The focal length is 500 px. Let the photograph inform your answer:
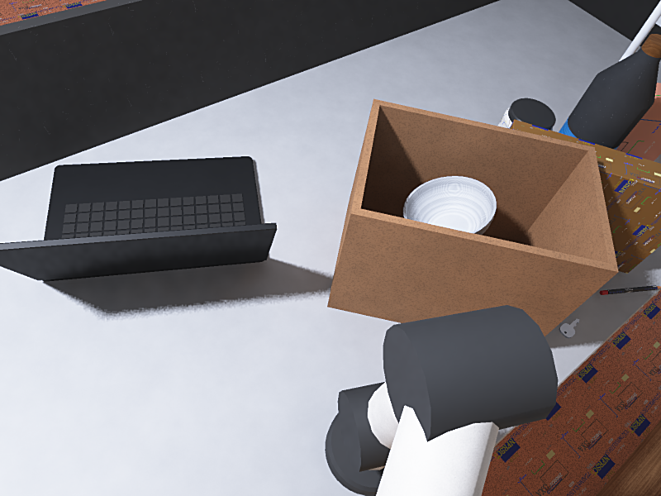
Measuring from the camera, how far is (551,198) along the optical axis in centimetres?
73.6

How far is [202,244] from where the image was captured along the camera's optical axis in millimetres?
591

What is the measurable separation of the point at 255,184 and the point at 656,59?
0.60m

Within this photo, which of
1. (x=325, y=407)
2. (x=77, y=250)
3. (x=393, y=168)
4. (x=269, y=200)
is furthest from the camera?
(x=269, y=200)

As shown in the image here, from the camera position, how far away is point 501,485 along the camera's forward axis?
4.525 feet

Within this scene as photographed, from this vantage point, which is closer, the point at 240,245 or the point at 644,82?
the point at 240,245

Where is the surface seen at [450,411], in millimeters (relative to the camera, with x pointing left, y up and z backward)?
(-71, -97, -296)

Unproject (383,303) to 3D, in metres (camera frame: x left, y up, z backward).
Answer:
(-0.074, -0.077, -0.690)

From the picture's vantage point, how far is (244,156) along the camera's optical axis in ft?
2.81

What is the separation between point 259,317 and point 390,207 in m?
0.28

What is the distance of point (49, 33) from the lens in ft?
2.19

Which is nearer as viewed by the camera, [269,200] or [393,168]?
[393,168]

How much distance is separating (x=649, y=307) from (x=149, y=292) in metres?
1.78

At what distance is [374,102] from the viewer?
25.88 inches

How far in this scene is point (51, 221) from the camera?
2.413ft

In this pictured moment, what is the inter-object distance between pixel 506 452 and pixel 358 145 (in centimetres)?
103.5

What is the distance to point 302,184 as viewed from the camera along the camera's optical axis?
85.3 cm

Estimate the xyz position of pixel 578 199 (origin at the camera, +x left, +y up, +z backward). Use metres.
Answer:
(-0.325, 0.063, -0.653)

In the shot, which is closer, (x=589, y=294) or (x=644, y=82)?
(x=589, y=294)

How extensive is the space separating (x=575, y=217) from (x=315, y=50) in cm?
61.2

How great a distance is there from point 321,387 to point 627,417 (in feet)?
4.34

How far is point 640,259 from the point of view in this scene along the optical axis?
796 mm

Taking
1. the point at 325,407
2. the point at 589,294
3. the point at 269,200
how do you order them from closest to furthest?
1. the point at 589,294
2. the point at 325,407
3. the point at 269,200
